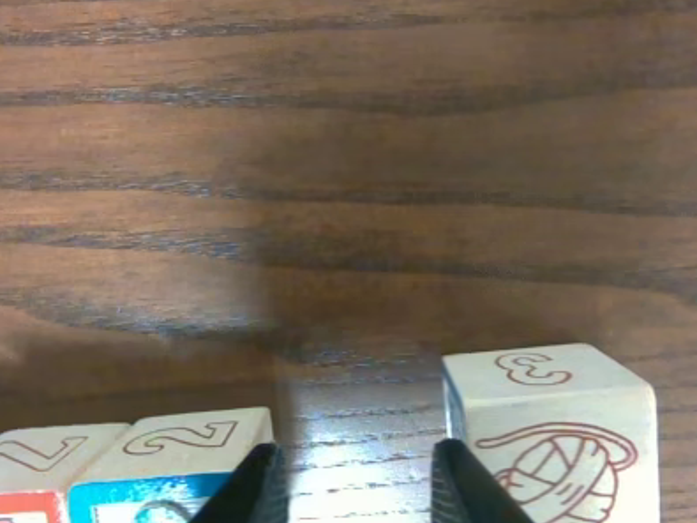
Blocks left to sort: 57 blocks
How far apart are the point at (x=207, y=318) and the yarn-ball drawing at pixel (x=551, y=446) in real space, point to point, in cm? Roughly 7.1 cm.
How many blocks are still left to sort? 57 blocks
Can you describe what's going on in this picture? A dark gripper with two fingers reaches in from the bottom edge over a brown wood-grain surface. Pale blocks with numbers on their tops sit on either side of it, two at the lower left and one at the lower right. The upper part of the surface is empty, with a soft shadow falling across it.
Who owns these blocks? The photo can't tell me that.
